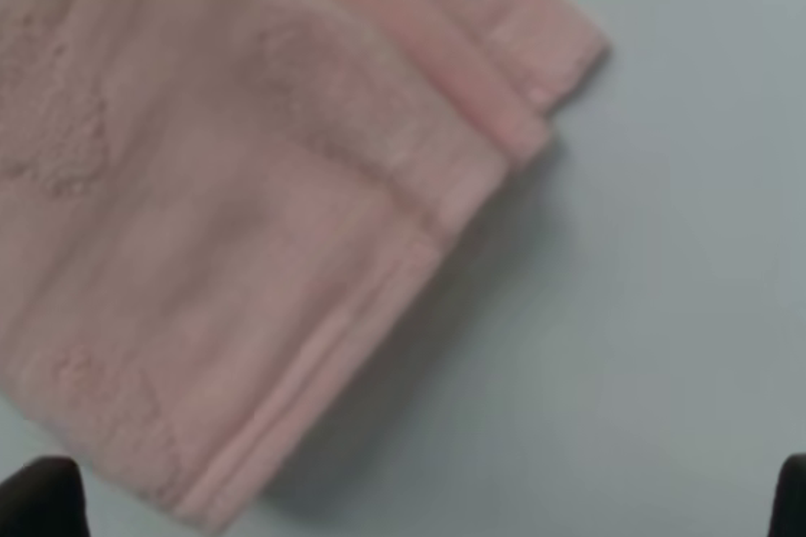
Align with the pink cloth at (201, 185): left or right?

left

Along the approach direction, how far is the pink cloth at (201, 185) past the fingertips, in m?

0.071

